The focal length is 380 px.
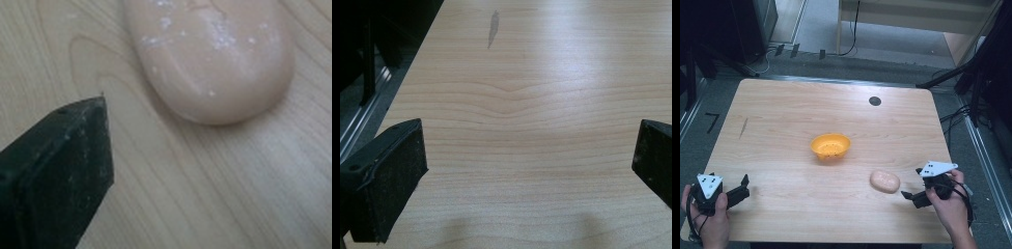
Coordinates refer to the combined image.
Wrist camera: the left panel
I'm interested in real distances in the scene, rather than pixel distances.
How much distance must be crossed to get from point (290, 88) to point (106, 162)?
0.08 meters

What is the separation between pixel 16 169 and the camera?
70mm

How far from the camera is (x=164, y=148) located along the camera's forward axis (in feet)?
0.49

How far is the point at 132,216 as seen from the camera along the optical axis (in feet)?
0.48

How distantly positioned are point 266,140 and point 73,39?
93 mm

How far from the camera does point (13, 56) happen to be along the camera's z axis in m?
0.17

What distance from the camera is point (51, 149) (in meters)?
0.08

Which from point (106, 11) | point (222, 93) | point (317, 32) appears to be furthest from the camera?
point (106, 11)

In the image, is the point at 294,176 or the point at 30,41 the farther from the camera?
the point at 30,41

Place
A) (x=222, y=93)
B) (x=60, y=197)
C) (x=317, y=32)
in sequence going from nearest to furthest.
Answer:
(x=60, y=197), (x=222, y=93), (x=317, y=32)

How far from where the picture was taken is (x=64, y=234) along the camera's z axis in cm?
8.0

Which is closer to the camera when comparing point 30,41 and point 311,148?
point 311,148

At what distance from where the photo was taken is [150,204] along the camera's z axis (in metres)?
0.14

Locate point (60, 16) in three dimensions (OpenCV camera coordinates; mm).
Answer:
(-45, -48, 177)

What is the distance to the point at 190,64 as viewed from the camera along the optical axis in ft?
0.43

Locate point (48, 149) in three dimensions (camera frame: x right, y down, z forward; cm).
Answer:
(-2.1, 0.4, 7.6)

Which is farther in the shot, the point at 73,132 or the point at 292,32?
the point at 292,32

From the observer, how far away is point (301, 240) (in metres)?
0.13

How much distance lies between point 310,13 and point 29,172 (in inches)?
5.24

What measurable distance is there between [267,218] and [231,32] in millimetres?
68

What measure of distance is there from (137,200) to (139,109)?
35 millimetres

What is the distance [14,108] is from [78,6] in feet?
0.17

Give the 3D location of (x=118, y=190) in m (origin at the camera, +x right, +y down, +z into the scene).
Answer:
(-0.016, 0.024, 0.149)
